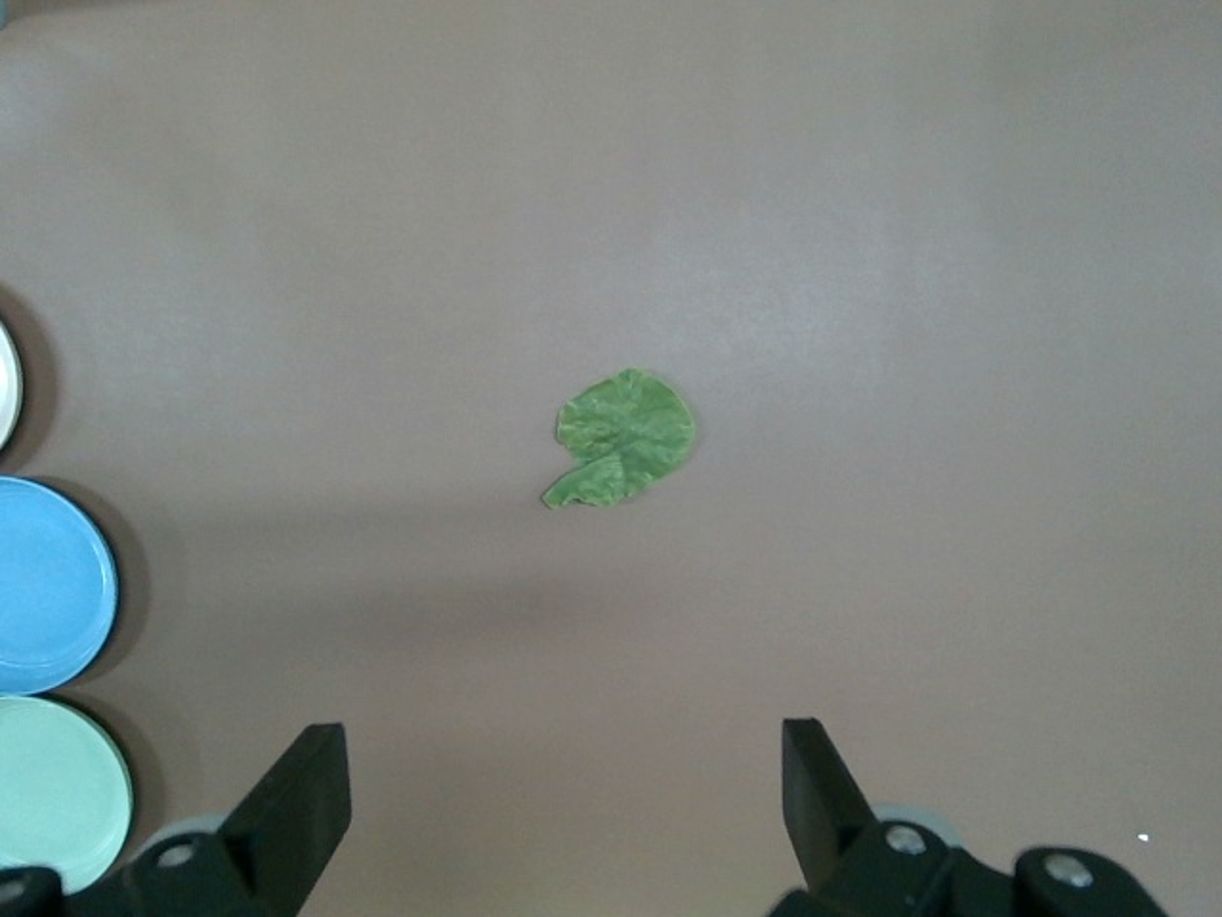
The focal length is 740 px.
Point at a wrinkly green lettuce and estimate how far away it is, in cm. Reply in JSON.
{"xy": [621, 442], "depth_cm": 64.7}
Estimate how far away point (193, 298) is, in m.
0.645
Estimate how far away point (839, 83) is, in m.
0.614
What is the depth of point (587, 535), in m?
0.656
